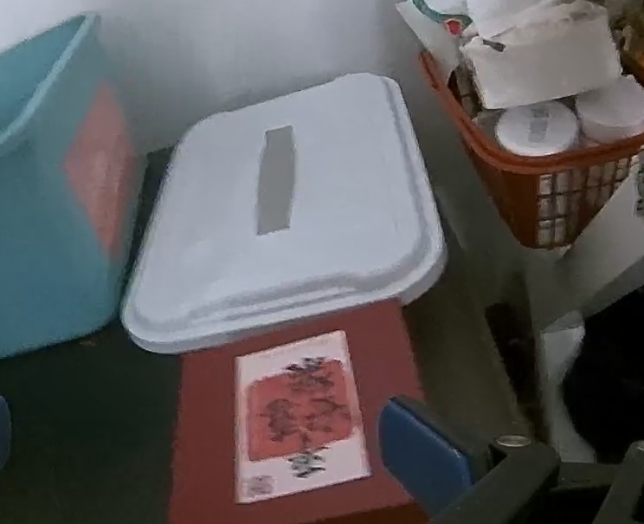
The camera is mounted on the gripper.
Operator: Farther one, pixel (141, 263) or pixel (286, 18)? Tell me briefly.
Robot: That's pixel (286, 18).
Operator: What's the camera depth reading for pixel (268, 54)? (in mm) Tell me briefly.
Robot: Close to 610 millimetres.
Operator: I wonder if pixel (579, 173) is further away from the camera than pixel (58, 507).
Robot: Yes.
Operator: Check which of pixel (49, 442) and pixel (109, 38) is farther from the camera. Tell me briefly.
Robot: That would be pixel (109, 38).
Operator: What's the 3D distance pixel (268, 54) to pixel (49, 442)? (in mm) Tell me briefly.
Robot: 424 millimetres
